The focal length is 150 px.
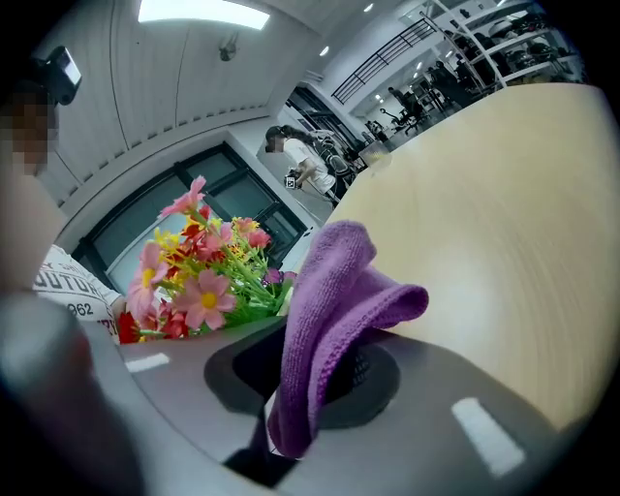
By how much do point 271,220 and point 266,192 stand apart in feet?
1.71

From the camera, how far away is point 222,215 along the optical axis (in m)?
1.91

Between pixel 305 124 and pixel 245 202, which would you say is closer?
pixel 245 202

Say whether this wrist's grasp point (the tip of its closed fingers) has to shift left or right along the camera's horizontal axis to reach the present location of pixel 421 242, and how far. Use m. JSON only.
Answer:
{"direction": "right", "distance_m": 0.171}

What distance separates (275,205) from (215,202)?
100.5 centimetres

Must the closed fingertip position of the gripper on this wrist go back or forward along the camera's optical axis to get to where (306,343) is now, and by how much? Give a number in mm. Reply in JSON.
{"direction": "back", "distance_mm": 38}

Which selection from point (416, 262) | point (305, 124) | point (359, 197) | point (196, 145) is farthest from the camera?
point (305, 124)

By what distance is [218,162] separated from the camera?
7.150 ft

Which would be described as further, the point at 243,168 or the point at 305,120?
the point at 305,120

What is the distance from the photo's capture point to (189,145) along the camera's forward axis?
1.58 m

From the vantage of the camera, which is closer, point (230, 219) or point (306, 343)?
point (306, 343)

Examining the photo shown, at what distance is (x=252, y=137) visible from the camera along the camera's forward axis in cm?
217.4

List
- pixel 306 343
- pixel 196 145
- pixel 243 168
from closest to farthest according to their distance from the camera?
pixel 306 343, pixel 196 145, pixel 243 168

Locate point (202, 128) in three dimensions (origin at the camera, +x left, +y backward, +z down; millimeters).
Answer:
(1642, -1632, -1838)

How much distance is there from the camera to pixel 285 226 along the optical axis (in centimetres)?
267.7

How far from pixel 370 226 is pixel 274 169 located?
2.22 metres

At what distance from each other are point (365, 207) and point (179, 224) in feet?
7.38

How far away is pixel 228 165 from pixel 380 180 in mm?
2767

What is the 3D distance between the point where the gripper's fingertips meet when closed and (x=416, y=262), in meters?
0.16

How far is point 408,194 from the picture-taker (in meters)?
0.29

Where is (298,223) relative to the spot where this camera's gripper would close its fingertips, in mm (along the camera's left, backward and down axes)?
(154, -2578, -460)

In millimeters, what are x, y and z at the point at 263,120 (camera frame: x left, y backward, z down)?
(929, -2441, -2606)

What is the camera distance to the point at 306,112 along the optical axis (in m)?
3.77

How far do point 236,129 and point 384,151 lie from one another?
2745 millimetres

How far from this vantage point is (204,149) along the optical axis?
1.94 m

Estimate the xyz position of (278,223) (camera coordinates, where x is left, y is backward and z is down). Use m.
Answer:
(0.527, -2.606, -0.398)

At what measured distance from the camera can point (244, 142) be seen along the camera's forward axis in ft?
6.75
